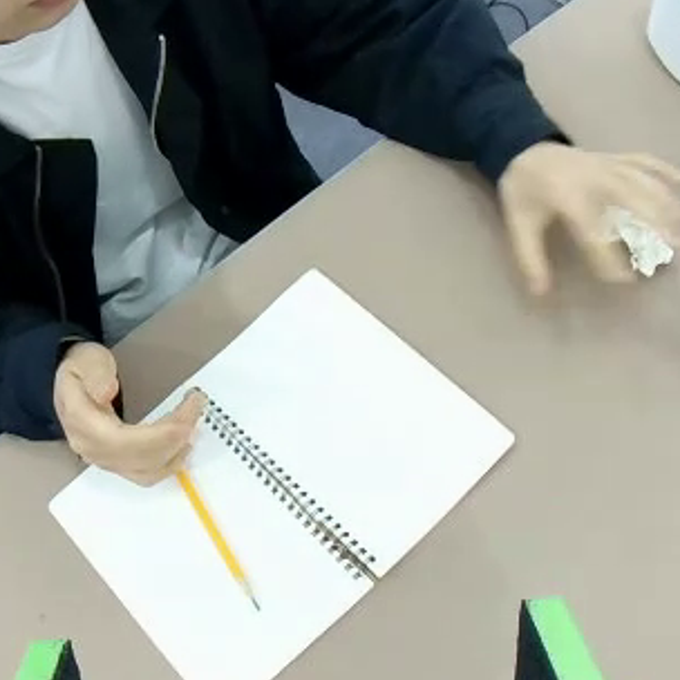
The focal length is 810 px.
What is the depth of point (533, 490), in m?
0.54
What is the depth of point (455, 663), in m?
0.50
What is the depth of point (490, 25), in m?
0.62
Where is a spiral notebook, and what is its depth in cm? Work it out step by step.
Position in the image: (338, 446)
Endpoints: (132, 616), (421, 358)
Size in the image = √((421 - 132)² + (616 - 358)²) = 387 px
Real size ≈ 28.1 cm
Depth = focal length · real size / size in the image = 810 · 28.1 / 387 = 58.8 cm
